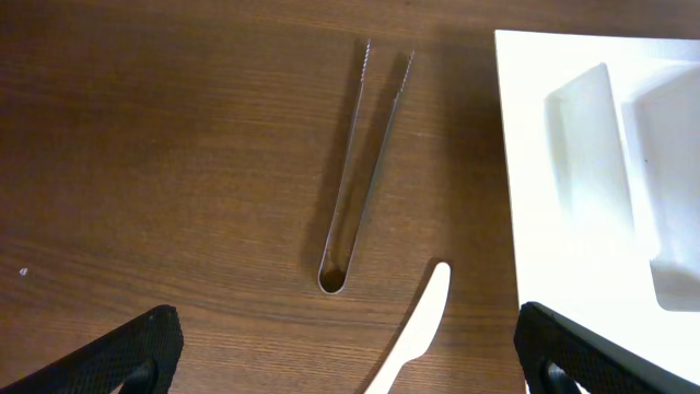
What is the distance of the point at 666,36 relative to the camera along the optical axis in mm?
355

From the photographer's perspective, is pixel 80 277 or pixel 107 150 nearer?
pixel 80 277

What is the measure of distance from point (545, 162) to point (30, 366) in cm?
43.9

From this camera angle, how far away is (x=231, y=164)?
0.305 metres

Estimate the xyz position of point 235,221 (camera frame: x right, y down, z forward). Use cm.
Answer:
(-9.5, 1.9, 29.2)

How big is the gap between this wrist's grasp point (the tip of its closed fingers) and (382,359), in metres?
0.196

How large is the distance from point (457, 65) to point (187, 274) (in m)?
0.303

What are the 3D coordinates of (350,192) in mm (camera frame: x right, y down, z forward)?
(-1, -5, 302)

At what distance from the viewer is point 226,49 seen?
1.096 ft

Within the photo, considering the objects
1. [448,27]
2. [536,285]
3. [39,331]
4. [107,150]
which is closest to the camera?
[536,285]

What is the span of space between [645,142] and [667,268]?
0.367 feet

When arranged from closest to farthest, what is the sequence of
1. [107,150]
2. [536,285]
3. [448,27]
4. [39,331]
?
1. [536,285]
2. [39,331]
3. [107,150]
4. [448,27]

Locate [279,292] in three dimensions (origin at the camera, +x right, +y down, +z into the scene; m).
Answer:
(-0.057, 0.074, 0.279)

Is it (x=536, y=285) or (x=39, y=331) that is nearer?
(x=536, y=285)

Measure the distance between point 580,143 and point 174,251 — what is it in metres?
0.346

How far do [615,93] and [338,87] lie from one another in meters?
0.227

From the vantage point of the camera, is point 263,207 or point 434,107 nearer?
point 263,207

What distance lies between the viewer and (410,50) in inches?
13.41

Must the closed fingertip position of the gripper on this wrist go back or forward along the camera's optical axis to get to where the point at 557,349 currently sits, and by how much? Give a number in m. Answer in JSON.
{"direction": "back", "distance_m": 0.017}

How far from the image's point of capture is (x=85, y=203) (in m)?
0.292

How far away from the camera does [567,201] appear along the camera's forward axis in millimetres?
301

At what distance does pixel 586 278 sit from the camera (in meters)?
0.266

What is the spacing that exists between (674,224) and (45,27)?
593mm

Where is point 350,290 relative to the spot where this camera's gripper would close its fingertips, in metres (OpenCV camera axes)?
(0.000, 0.039, 0.186)

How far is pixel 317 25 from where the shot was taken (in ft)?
1.130

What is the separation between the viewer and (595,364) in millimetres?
67

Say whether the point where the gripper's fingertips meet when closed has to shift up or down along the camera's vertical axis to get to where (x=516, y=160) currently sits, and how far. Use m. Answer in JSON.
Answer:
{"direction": "up", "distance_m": 0.061}
